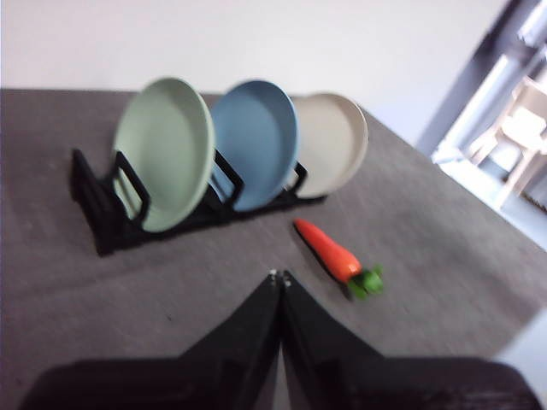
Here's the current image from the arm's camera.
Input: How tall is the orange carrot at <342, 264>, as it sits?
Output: 1.8 in
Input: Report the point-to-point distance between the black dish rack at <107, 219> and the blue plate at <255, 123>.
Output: 10.4 in
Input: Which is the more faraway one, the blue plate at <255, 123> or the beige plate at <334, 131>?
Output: The beige plate
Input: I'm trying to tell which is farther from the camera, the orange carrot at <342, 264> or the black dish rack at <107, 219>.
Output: The orange carrot
